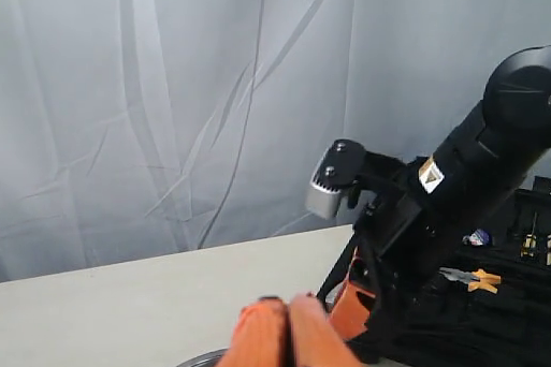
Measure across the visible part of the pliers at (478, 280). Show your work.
Real size ≈ 6.5 cm
Endpoints: (445, 277), (500, 282)
Size in pixels = √((500 - 445)² + (282 - 277)²) = 55 px
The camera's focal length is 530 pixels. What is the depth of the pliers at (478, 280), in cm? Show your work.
Distance from the camera = focal length · real size / size in pixels = 530 · 6.5 / 55 = 62.6 cm
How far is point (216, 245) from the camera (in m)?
0.88
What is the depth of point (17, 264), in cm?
75.9
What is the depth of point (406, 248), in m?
0.42
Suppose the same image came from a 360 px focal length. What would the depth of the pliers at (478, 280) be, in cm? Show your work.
Distance from the camera = focal length · real size / size in pixels = 360 · 6.5 / 55 = 42.5 cm
